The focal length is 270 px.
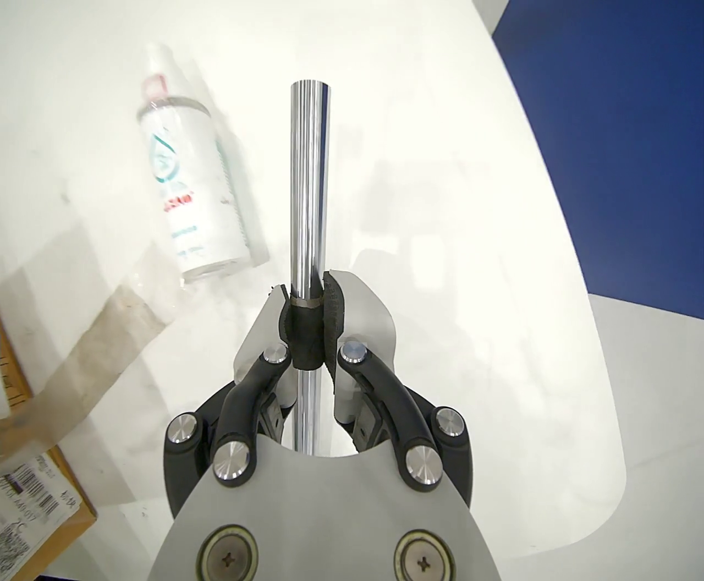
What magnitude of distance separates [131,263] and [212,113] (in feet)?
0.39

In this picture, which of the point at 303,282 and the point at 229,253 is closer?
the point at 303,282

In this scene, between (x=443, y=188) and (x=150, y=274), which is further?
(x=150, y=274)

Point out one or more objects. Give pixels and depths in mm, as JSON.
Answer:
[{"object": "bottle", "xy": [192, 187], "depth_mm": 132}]

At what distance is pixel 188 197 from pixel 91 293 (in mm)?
140

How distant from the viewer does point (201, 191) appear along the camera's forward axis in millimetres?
132

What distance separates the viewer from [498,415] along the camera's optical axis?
153mm

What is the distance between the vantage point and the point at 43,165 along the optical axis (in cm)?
19.7

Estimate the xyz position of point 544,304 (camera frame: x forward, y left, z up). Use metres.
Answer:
(0.142, -0.118, -0.011)

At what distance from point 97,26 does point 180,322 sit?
0.756 feet

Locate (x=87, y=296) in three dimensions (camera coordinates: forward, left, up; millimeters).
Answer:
(200, 191, -9)

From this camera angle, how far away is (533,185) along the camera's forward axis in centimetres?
13.7

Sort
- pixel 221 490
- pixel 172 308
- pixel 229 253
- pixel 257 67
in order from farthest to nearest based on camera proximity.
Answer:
pixel 172 308, pixel 257 67, pixel 229 253, pixel 221 490

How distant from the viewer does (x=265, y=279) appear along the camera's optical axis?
171 mm

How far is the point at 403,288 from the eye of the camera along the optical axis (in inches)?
6.13

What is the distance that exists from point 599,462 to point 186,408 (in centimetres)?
27.7

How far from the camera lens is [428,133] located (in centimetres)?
14.4

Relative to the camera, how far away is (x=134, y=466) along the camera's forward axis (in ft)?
0.69
